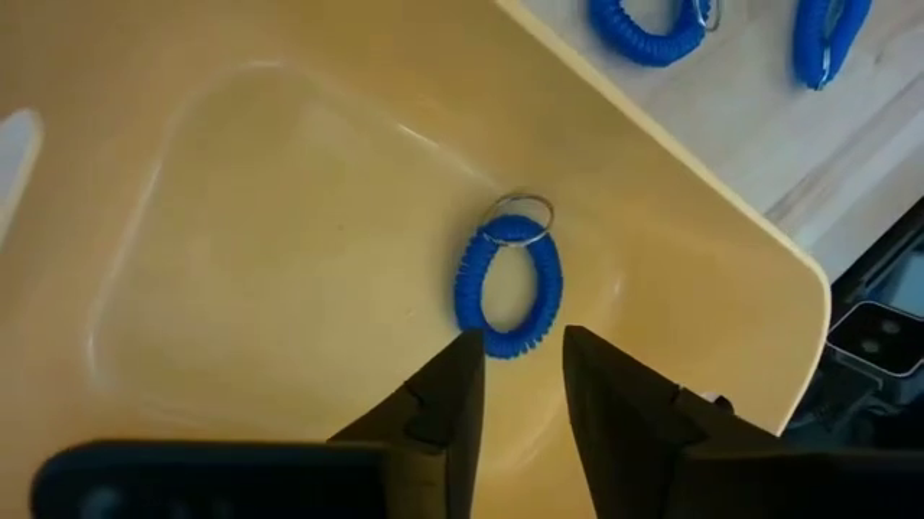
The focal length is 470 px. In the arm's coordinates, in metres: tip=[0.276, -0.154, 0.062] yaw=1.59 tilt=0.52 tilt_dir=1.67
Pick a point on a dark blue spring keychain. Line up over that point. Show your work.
Dark blue spring keychain: at (508, 229)
Spot straight below the gripper: (403, 270)
Gap right in the picture ≈ 0.038 m
Gap up in the picture ≈ 0.012 m
Picture right, in the arm's axes = (cos(yaw), sin(yaw)) = (cos(1.59), sin(1.59)) = (-0.019, 1.000)
Picture up, in the arm's axes = (-sin(yaw), cos(yaw)) = (-1.000, -0.019)
Move = gap right × picture right + gap up × picture up = 0.038 × (-0.019, 1.000) + 0.012 × (-1.000, -0.019) = (-0.013, 0.038) m
Goal = tip + move = (0.276, -0.154) + (-0.013, 0.038) = (0.263, -0.116) m
Distance to move = √((-0.013)² + 0.038²) = 0.040 m
Lined up before moving (within 0.02 m)? 0.040 ≥ 0.02, so no
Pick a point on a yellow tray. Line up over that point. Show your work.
Yellow tray: at (290, 139)
Spot straight below the gripper: (403, 270)
Gap right in the picture ≈ -0.032 m
Gap up in the picture ≈ 0.046 m
Picture right, in the arm's axes = (cos(yaw), sin(yaw)) = (cos(1.59), sin(1.59)) = (-0.019, 1.000)
Picture up, in the arm's axes = (-sin(yaw), cos(yaw)) = (-1.000, -0.019)
Move = gap right × picture right + gap up × picture up = -0.032 × (-0.019, 1.000) + 0.046 × (-1.000, -0.019) = (-0.045, -0.033) m
Goal = tip + move = (0.276, -0.154) + (-0.045, -0.033) = (0.231, -0.187) m
Distance to move = √((-0.045)² + (-0.033)²) = 0.056 m
Lined up before moving (within 0.02 m)? 0.056 ≥ 0.02, so no
